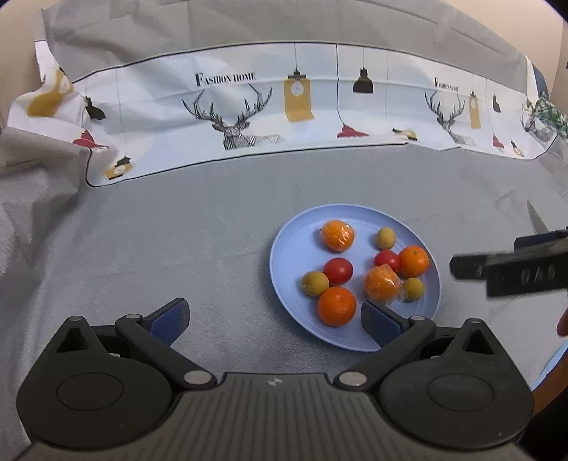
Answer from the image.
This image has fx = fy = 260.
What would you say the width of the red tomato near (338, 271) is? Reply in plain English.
For the red tomato near (338, 271), the width is 3.1 centimeters.

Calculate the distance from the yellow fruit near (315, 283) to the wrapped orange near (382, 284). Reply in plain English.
From the yellow fruit near (315, 283) to the wrapped orange near (382, 284) it is 7.0 centimeters.

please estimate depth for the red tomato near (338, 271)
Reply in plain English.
The camera sees the red tomato near (338, 271) at a depth of 27.4 centimeters.

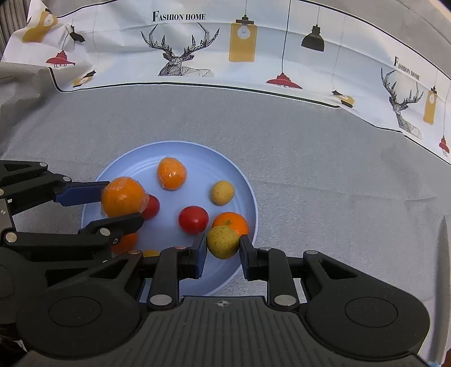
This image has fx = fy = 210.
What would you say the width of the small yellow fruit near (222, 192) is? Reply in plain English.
For the small yellow fruit near (222, 192), the width is 3.0 centimeters.

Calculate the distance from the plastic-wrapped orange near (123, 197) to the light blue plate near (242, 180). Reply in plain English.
From the plastic-wrapped orange near (123, 197) to the light blue plate near (242, 180) it is 14.0 centimeters.

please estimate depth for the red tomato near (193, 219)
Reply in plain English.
The camera sees the red tomato near (193, 219) at a depth of 21.6 centimeters.

